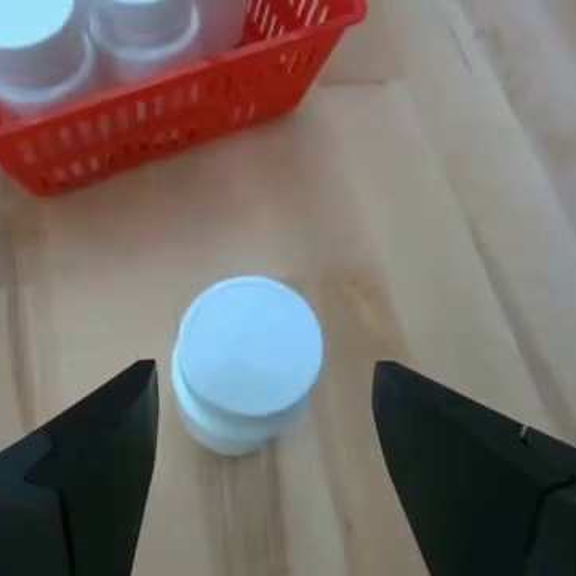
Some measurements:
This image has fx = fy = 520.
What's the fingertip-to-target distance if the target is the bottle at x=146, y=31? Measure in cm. 14.1
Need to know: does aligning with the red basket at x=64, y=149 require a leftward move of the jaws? yes
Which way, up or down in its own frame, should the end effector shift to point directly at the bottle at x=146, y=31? up
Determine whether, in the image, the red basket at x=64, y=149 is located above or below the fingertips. above
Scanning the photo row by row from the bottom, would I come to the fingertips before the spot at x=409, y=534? no
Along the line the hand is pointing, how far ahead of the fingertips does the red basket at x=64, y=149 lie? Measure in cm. 11.3
